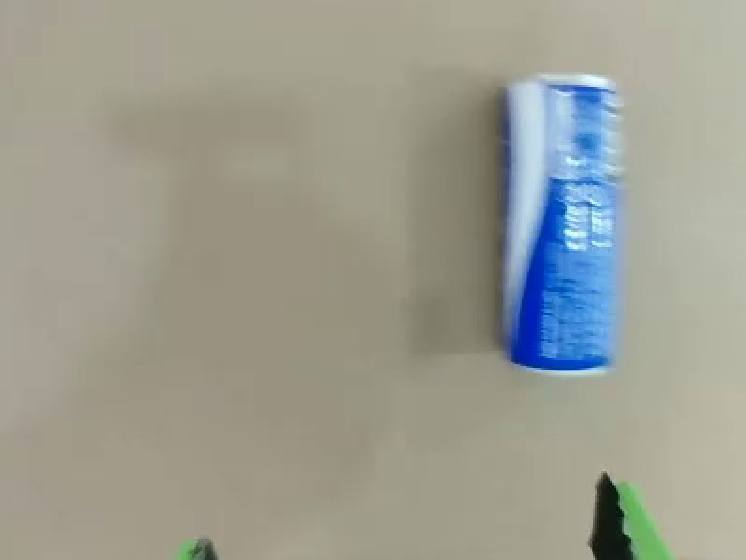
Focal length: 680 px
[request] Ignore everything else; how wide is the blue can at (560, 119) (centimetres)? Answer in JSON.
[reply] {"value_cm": 5.2}
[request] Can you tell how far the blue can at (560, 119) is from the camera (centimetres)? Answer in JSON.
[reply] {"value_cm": 27.7}
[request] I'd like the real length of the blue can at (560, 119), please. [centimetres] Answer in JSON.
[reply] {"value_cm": 13.2}
